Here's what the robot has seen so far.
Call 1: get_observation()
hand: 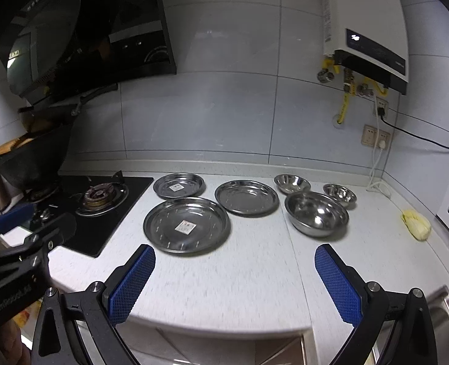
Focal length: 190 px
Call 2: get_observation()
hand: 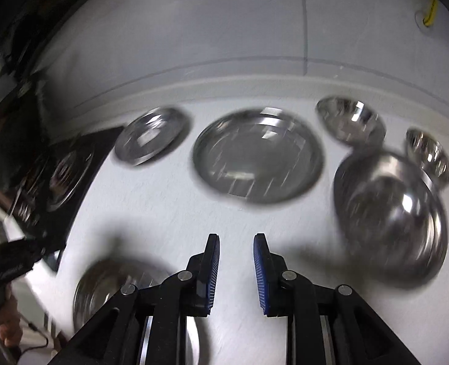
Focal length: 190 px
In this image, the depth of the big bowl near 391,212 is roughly 175 millimetres.
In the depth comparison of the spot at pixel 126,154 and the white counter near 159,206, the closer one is the white counter near 159,206.
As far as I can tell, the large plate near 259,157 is 281 millimetres from the camera.
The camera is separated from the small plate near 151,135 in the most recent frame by 380 millimetres.
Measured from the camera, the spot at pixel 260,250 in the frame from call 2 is 96 millimetres away.
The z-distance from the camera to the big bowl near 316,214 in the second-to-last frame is 490 millimetres.
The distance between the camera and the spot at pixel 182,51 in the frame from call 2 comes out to 337 millimetres.
